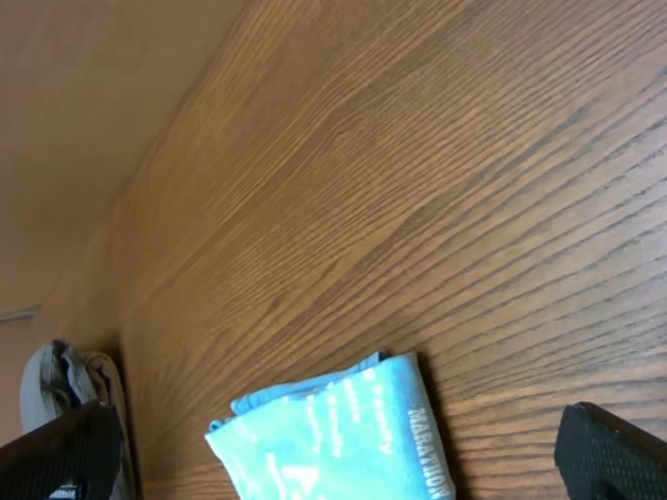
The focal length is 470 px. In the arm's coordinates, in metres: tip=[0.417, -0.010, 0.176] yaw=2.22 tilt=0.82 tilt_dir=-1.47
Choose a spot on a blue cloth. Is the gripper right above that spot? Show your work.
Blue cloth: pixel (329, 445)
Where the gripper would land: (595, 316)
Error right in the image ≈ -0.153 m
Error up in the image ≈ -0.104 m
Image right, in the arm's axes = (cos(yaw), sin(yaw)) = (cos(2.22), sin(2.22)) = (-0.605, 0.797)
Image up, in the arm's axes = (-sin(yaw), cos(yaw)) = (-0.797, -0.605)
Move = error right · image right + error up · image up = -0.153 · (-0.605, 0.797) + (-0.104) · (-0.797, -0.605) = (0.175, -0.059) m
Goal = tip + move = (0.417, -0.010) + (0.175, -0.059) = (0.592, -0.069) m
Distance to move = √(0.175² + (-0.059)²) = 0.185 m
Lined up (within 0.02 m)? 0.185 ≥ 0.02, so no
